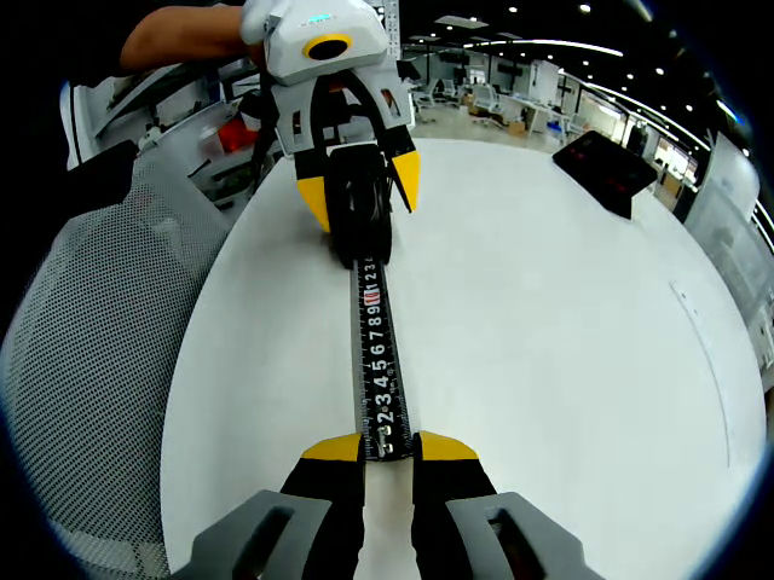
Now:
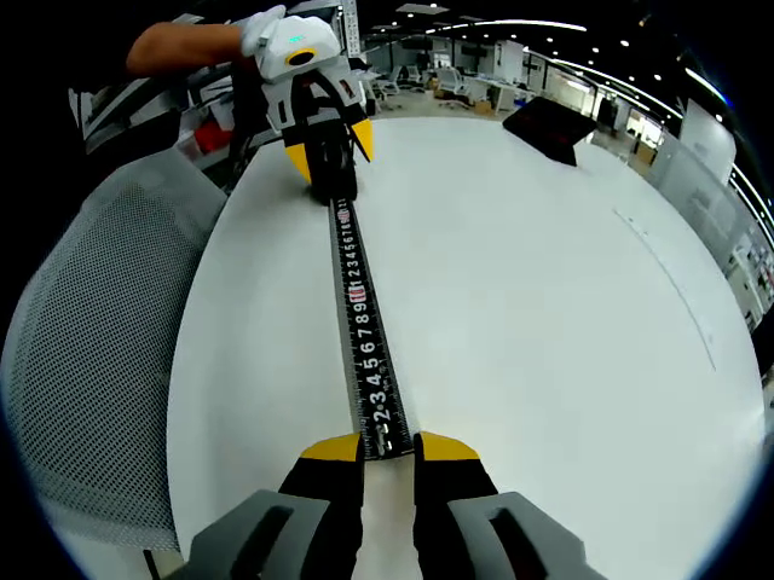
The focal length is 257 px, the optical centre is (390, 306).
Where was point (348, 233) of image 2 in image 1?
[377, 327]
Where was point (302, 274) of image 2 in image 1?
[312, 382]
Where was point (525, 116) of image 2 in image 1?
[578, 153]
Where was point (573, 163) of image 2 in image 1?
[628, 216]
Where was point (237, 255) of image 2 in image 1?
[232, 324]
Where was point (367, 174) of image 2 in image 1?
[405, 224]
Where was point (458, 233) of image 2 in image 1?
[519, 336]
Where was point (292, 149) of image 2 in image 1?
[306, 183]
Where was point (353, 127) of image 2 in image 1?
[394, 160]
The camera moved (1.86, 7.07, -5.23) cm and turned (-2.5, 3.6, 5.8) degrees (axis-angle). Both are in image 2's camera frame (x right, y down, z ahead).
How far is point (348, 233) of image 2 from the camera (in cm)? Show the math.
Same point in image 1: (377, 327)
Lens distortion: small
Corrected for the turn = (377, 327) rotated by (2.5, -3.6, -5.8) degrees = (362, 318)
Disparity in y = 318 − 233 = 85 px
Pixels from centre = 318 − 306 = 12 px
Depth = (focal length × move down − pixels from centre × move ahead) / disparity = (257 × 7.07 − 12 × (-5.23)) / 85 = (1816.99 − (-62.76)) / 85 = 1879.75 / 85 = 22.1 cm
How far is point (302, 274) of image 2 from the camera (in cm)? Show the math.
Same point in image 1: (312, 382)
Lens distortion: small
Corrected for the turn = (312, 382) rotated by (2.5, -3.6, -5.8) degrees = (303, 380)
Disparity in y = 380 − 274 = 106 px
Pixels from centre = 380 − 306 = 74 px
Depth = (focal length × move down − pixels from centre × move ahead) / disparity = (257 × 7.07 − 74 × (-5.23)) / 106 = (1816.99 − (-387.02)) / 106 = 2204.01 / 106 = 20.8 cm
